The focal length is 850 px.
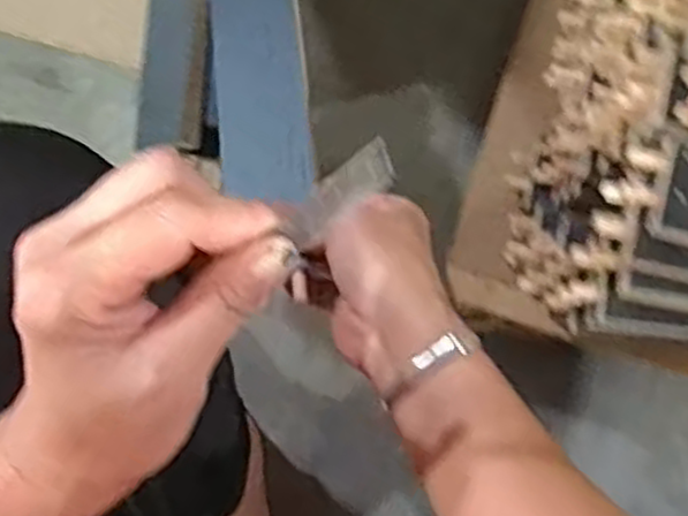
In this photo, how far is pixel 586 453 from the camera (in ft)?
2.40

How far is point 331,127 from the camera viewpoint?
734 mm

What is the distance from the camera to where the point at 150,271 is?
10.17 inches

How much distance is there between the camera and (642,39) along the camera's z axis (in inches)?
19.59

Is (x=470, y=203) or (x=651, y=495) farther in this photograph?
(x=651, y=495)

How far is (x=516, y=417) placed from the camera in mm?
360

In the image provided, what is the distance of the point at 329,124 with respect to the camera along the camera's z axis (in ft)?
2.40

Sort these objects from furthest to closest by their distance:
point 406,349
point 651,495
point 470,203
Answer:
point 651,495
point 470,203
point 406,349

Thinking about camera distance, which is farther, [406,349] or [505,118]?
[505,118]

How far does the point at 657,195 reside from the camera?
1.495ft

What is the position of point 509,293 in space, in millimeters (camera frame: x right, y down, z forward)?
(127, 25, 649)

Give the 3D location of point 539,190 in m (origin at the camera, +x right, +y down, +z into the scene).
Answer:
(0.145, -0.051, 0.626)

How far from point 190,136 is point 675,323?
33.4cm

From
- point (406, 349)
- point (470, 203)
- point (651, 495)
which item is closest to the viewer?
point (406, 349)

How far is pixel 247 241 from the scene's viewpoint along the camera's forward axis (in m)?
0.27

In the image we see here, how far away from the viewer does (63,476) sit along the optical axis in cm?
27.7

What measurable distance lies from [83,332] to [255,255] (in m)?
0.06

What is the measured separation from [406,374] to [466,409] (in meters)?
0.03

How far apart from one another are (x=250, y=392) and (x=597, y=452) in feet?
0.98

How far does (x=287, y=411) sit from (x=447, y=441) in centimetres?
37.5

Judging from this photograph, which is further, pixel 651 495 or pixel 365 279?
pixel 651 495

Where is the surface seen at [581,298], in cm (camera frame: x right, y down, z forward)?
(14.3, 2.4, 51.4)

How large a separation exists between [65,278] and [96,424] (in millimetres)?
46
